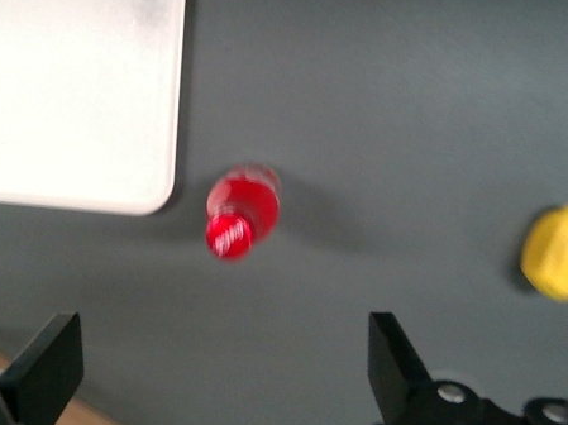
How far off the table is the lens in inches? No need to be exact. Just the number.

18

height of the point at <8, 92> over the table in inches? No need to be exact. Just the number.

0

